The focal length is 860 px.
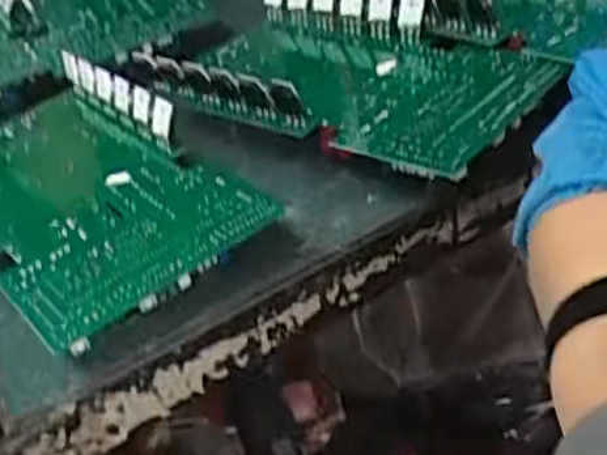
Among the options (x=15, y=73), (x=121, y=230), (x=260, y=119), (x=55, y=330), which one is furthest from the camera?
(x=15, y=73)

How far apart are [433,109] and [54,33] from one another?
29.5cm

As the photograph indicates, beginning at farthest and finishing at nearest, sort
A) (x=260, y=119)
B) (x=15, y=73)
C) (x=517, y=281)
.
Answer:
(x=517, y=281)
(x=15, y=73)
(x=260, y=119)

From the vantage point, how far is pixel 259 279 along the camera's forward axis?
16.26 inches

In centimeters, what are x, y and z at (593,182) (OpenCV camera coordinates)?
(10.8, -1.7, 32.1)

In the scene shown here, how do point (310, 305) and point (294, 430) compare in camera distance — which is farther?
point (294, 430)

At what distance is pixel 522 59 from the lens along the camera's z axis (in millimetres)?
484

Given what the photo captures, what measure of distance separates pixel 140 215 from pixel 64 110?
0.458ft

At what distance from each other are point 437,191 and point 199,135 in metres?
0.155

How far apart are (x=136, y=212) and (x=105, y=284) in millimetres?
51

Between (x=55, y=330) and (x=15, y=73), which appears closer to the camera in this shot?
(x=55, y=330)

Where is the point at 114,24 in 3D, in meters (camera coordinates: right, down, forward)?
(-0.131, -0.141, 0.589)

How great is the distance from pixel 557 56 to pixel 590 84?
12.0cm

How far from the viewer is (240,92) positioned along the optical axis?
462mm

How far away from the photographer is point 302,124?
0.452 m

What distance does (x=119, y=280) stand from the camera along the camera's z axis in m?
0.383

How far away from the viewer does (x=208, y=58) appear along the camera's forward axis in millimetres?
533

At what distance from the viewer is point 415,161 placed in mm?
415

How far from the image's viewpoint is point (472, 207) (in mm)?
455

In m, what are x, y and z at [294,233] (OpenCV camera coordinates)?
(-0.004, 0.003, 0.445)

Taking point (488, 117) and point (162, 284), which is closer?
point (162, 284)

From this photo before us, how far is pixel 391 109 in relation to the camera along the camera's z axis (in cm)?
45.7

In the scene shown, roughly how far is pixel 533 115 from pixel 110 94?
0.782ft
